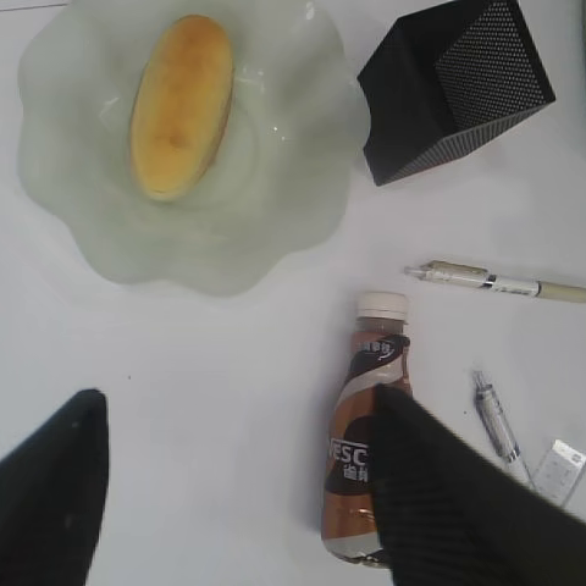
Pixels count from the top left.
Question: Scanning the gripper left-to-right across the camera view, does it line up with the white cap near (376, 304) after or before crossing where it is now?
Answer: After

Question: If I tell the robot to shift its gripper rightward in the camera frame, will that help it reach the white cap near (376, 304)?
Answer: Yes

